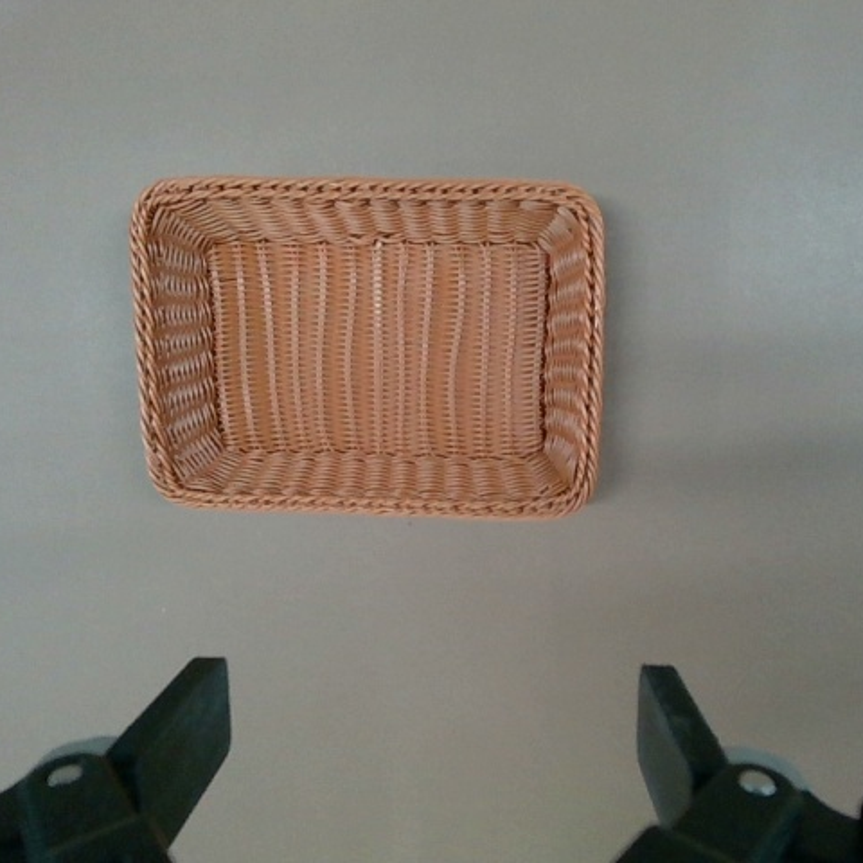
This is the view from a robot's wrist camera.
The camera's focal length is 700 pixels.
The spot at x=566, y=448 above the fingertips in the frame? yes
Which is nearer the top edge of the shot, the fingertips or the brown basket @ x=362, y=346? the brown basket @ x=362, y=346
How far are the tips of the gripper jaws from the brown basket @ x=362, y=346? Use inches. 17.2 inches
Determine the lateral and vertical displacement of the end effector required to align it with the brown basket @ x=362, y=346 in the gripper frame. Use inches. left 3.4 inches / up 4.0 inches
